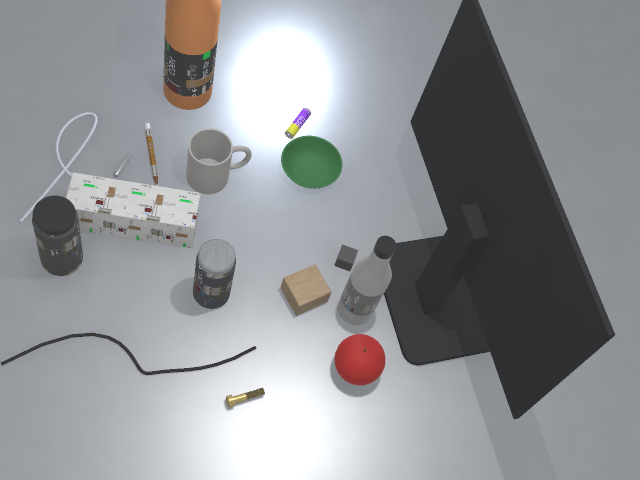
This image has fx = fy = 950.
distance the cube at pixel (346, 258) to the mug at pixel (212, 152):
0.3 meters
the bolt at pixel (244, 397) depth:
1.5 meters
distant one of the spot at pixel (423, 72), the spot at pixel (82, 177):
the spot at pixel (423, 72)
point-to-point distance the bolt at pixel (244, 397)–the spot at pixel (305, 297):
0.2 meters
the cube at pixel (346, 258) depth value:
1.6 meters
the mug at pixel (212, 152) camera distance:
1.6 meters
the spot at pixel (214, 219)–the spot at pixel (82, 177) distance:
0.2 meters
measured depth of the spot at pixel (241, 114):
1.7 meters
